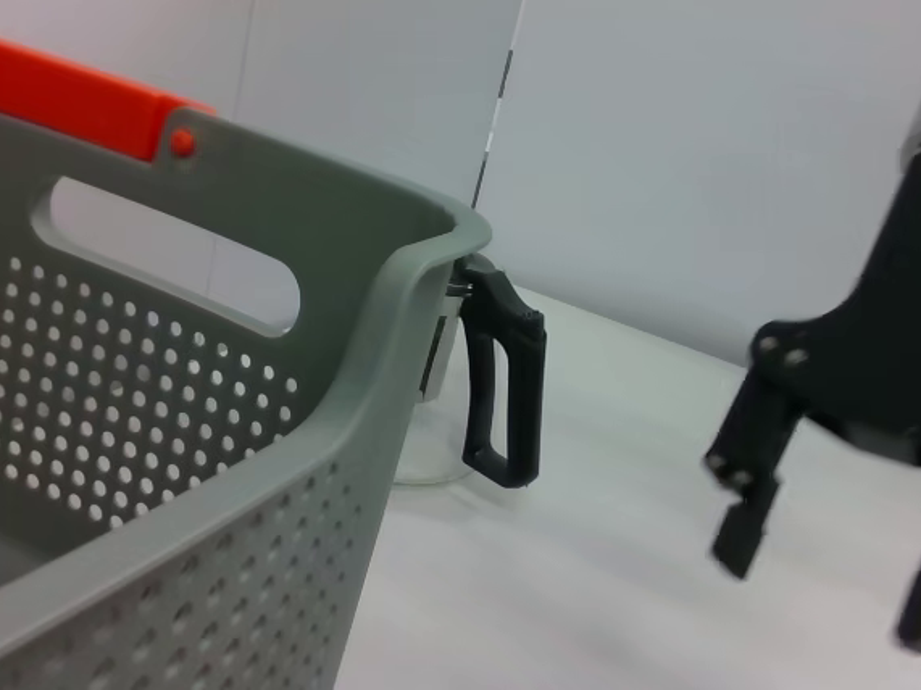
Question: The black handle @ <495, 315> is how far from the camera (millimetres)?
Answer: Roughly 477 mm.

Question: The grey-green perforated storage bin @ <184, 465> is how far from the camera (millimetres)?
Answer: Roughly 343 mm.

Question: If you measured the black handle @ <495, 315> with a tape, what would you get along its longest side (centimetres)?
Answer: Roughly 10.9 cm.

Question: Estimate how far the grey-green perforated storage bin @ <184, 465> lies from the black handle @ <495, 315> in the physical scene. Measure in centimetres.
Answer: Roughly 18.1 cm.

